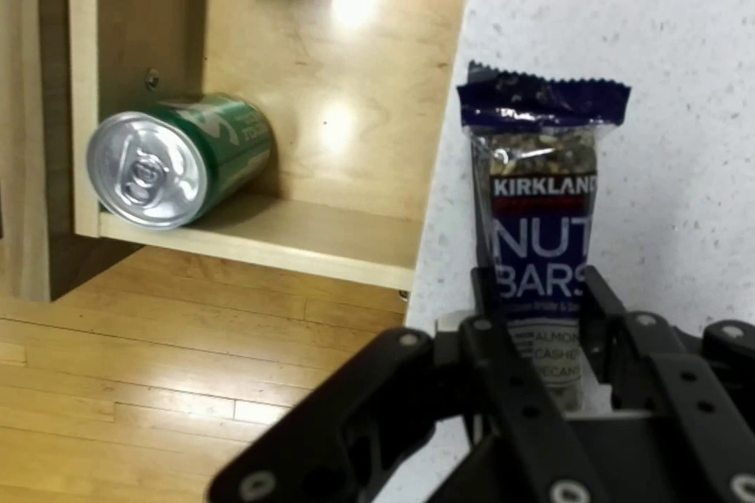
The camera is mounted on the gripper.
farthest of the nut bar and the green Sprite can = The green Sprite can.
breadth of the green Sprite can = 57 millimeters.
